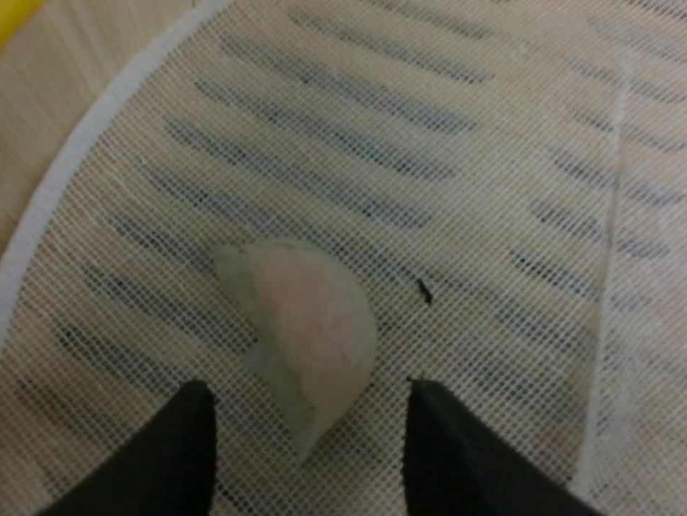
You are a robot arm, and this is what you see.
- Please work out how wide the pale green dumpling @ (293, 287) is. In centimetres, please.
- 2.8 cm
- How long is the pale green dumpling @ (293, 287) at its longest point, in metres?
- 0.041 m
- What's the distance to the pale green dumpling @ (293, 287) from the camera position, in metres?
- 0.140 m
